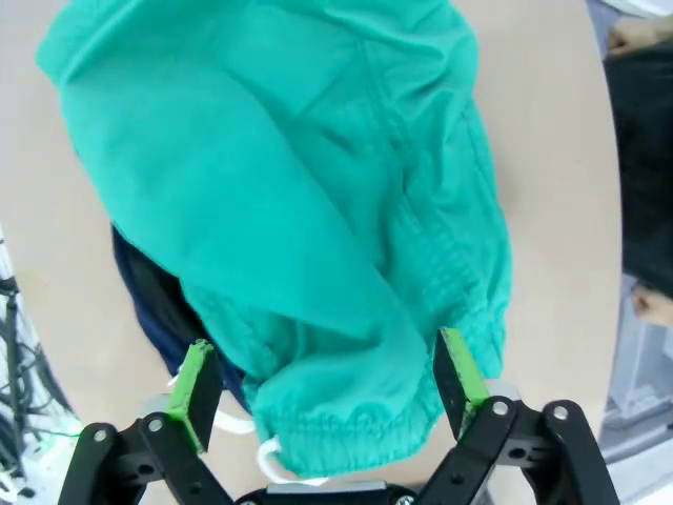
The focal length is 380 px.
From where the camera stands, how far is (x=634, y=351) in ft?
3.840

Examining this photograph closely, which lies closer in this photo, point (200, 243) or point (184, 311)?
point (200, 243)

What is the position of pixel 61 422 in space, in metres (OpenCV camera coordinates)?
(-0.519, 0.301, 0.543)

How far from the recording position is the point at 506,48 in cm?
23.6

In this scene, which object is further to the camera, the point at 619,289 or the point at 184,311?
the point at 619,289

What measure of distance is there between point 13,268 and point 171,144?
0.336 meters

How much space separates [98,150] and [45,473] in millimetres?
676

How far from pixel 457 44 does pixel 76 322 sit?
1.314 ft

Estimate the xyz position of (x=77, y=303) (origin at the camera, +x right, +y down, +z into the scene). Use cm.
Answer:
(-25.3, 4.0, 31.3)

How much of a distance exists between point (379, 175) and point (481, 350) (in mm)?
121

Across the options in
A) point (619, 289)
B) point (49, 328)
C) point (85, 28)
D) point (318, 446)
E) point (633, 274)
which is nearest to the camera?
point (85, 28)

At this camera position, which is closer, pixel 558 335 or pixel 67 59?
pixel 67 59

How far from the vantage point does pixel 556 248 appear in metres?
0.277

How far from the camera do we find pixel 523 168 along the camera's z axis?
262 mm

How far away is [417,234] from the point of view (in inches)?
8.15

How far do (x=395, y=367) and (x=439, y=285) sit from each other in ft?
0.181

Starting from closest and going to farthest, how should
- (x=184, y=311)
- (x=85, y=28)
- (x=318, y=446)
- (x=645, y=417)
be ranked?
(x=85, y=28) → (x=318, y=446) → (x=184, y=311) → (x=645, y=417)

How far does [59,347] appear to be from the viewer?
1.086ft

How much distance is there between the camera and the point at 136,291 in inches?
11.01

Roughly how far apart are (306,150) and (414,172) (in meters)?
0.062

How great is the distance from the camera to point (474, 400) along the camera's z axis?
0.095 metres

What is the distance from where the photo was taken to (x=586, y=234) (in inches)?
10.69

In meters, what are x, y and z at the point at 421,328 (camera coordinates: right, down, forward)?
(0.048, 0.037, 0.211)
